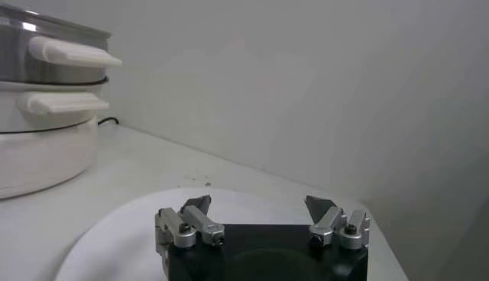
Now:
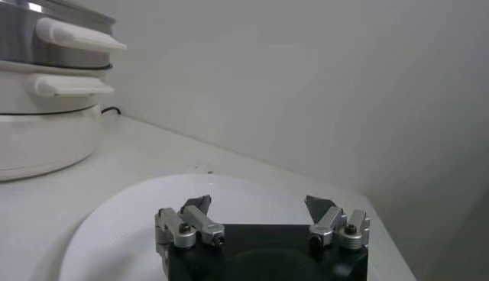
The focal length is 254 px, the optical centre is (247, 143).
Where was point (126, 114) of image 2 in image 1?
[124, 124]
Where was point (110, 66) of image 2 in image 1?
[106, 79]
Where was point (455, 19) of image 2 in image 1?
[453, 28]
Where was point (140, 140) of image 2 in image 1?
[137, 152]
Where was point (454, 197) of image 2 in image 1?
[455, 206]
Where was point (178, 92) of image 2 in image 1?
[176, 102]
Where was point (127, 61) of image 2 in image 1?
[125, 71]
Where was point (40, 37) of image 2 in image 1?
[33, 55]
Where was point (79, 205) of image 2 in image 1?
[74, 223]
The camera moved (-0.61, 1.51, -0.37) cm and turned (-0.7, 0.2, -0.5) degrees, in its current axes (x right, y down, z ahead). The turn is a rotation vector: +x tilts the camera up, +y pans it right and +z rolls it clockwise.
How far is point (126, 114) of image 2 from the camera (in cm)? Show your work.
In image 1: (124, 124)
Lens distortion: small
Without the rotation = (124, 124) rotated by (0.7, -0.2, 0.5) degrees = (123, 120)
Shift in y = 120 - 114 = 6 px, too small to triangulate
Depth ~ 65.6 cm
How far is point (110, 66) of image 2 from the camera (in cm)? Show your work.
In image 1: (106, 79)
Lens distortion: small
Without the rotation = (106, 79) rotated by (0.7, -0.2, 0.5) degrees = (105, 74)
Shift in y = 74 - 66 = 8 px, too small to triangulate
Depth ~ 38.5 cm
